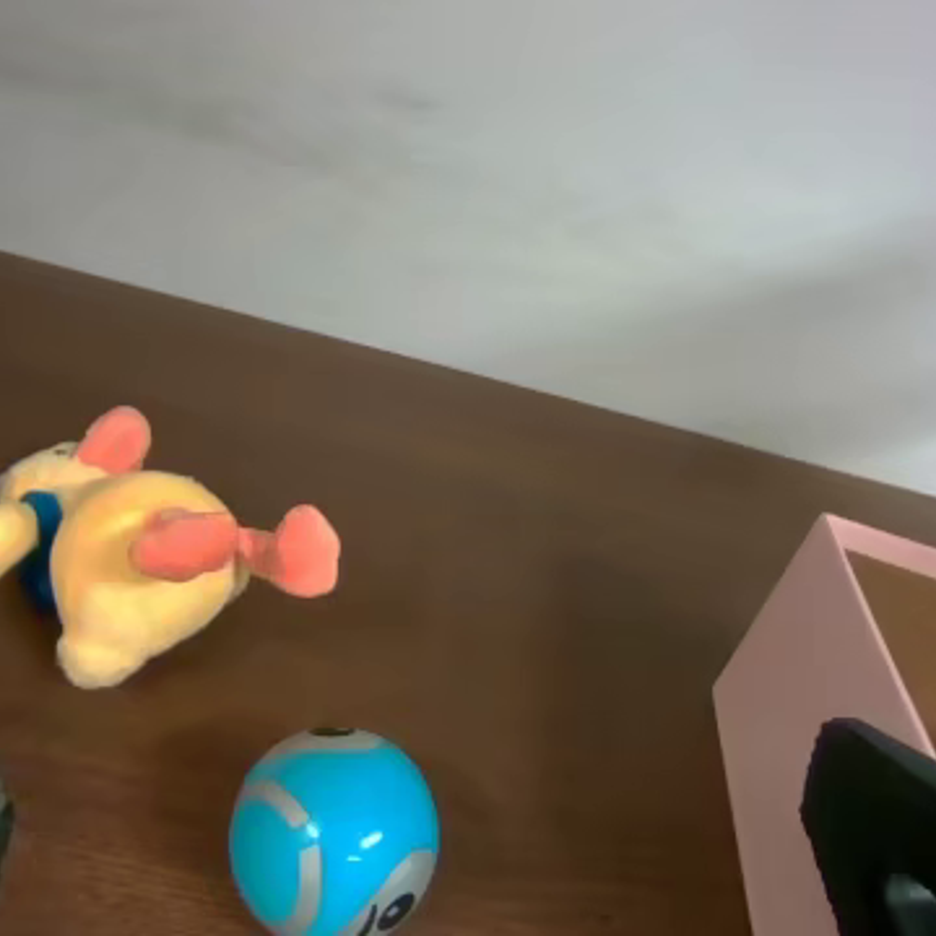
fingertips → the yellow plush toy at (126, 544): 20.5 cm.
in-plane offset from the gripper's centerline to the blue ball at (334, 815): 2.0 cm to the left; 10.2 cm down.
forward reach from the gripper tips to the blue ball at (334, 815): 8.4 cm.
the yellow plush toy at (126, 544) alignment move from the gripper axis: 9.5 cm to the left; 7.2 cm down.
